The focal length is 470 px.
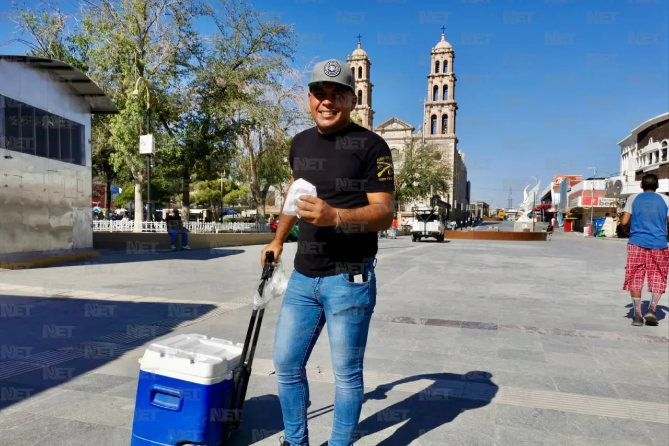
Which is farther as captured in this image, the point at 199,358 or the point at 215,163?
the point at 215,163

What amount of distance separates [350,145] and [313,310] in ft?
2.56

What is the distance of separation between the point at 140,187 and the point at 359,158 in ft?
68.0

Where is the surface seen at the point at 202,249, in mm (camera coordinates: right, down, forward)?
(-4777, 965, 17094)

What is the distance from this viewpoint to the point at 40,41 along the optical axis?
803 inches

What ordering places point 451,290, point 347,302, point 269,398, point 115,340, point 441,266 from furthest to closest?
point 441,266 > point 451,290 > point 115,340 > point 269,398 > point 347,302

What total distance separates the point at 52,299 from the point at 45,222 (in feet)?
18.6

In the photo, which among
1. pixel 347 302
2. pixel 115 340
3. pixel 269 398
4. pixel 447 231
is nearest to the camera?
pixel 347 302

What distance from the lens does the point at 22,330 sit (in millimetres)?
4871

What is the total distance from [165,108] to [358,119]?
71.7 feet

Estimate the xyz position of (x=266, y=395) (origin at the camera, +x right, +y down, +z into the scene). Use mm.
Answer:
(-467, 1188, 3262)

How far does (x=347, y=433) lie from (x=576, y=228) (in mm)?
71856

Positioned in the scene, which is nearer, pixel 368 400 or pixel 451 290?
pixel 368 400

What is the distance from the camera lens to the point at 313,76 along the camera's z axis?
2199 mm

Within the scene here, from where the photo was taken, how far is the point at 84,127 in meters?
12.9

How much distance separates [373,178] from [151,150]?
1461 centimetres

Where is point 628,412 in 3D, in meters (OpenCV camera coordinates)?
(1.93, 1.24, 3.09)

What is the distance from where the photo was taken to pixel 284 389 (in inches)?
87.9

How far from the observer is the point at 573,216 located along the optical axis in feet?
236

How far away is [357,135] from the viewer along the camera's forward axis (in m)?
2.17

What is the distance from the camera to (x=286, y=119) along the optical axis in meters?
22.4

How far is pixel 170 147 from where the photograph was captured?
19.4 m

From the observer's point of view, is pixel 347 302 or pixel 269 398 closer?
pixel 347 302
